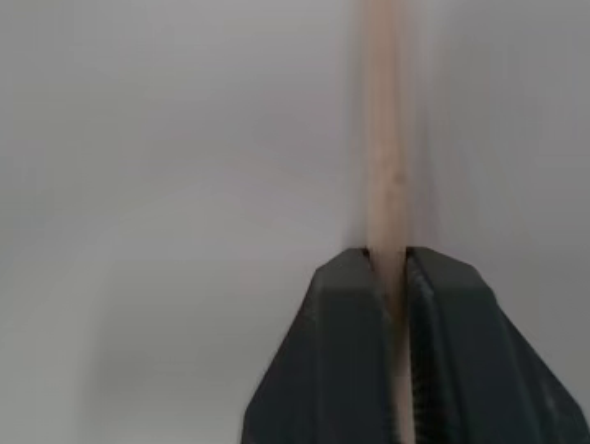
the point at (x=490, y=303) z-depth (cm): 7.4
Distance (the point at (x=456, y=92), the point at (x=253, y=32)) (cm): 3.6
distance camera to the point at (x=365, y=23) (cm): 11.1
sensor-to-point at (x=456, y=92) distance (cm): 11.0
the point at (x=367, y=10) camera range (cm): 11.2
